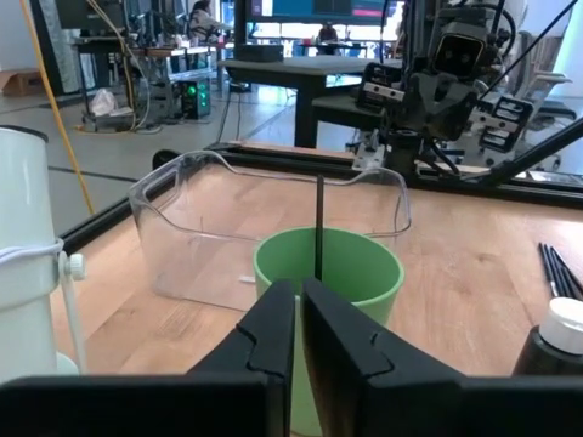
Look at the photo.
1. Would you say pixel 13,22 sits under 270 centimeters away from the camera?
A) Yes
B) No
B
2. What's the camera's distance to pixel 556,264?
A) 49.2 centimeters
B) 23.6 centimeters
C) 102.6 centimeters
A
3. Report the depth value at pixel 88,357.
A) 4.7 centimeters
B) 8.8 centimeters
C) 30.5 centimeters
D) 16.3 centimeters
C
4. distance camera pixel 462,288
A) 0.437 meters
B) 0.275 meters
A
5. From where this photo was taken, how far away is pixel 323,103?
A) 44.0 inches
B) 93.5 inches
A
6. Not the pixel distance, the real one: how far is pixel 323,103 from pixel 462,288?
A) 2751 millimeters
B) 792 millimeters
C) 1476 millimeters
B
